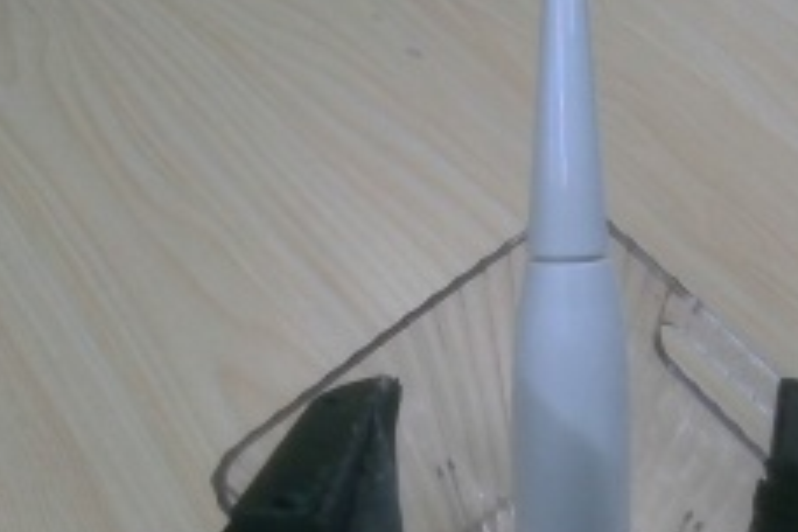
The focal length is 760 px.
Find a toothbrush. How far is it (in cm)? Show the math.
Location: (568, 341)
Edge pixels: (516, 381), (624, 381)
Size in the image = 624 - 516 = 108 px
True size ≈ 2.0 cm
Distance from the camera = focal length × true size / size in the image = 760 × 2.0 / 108 = 14.1 cm
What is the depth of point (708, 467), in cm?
16.9
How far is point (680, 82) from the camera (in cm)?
33.8
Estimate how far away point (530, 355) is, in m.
0.139
